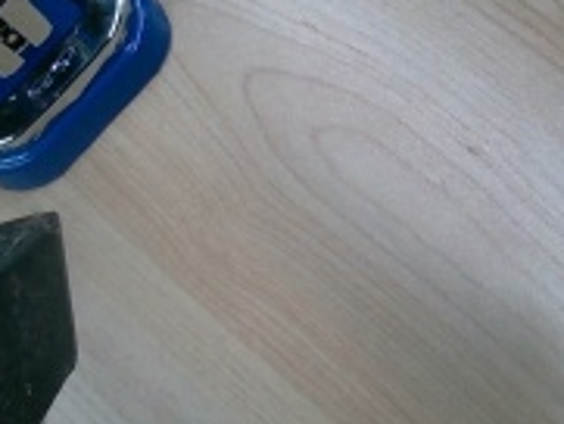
**Question:** distance from camera to the spot at 472,303?
[A] 14.2 centimetres [B] 23.5 centimetres
**Answer:** [A]

**Question:** I want to know how far the spot at 397,341 is from the spot at 459,356.
**Answer:** 1.3 centimetres

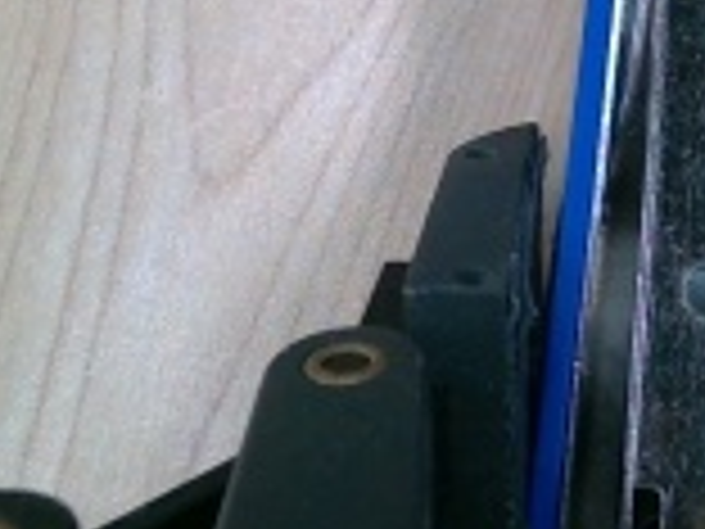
**Question:** distance from camera to the spot at 418,192?
[A] 11.5 centimetres [B] 2.9 centimetres [C] 5.7 centimetres
**Answer:** [A]

**Question:** I want to know how far the spot at 413,74 is from the spot at 580,309.
[A] 5.0 centimetres [B] 8.7 centimetres
**Answer:** [A]

